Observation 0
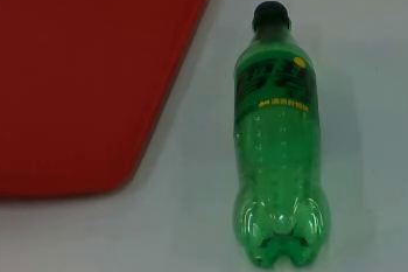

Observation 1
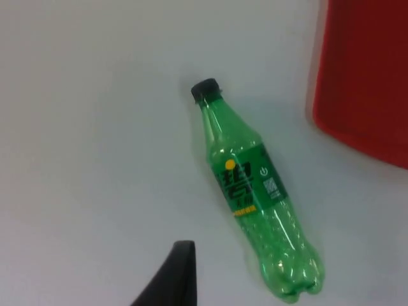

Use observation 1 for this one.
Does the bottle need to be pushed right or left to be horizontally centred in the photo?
Left
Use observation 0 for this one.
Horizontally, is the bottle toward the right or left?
Right
